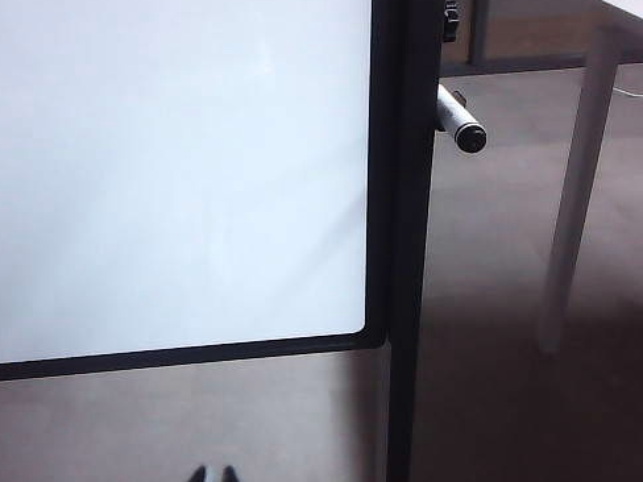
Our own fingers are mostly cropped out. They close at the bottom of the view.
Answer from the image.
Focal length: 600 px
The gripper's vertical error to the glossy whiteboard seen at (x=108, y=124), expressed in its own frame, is 4.8 cm down.
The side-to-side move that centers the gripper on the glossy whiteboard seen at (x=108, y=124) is 9.6 cm to the left.
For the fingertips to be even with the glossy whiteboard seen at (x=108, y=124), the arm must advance 28.3 cm.
